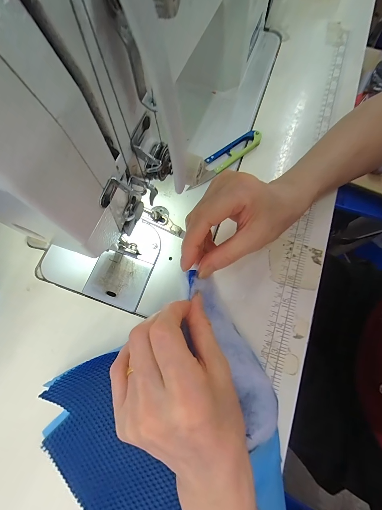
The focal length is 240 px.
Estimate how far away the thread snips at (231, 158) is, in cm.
29.5
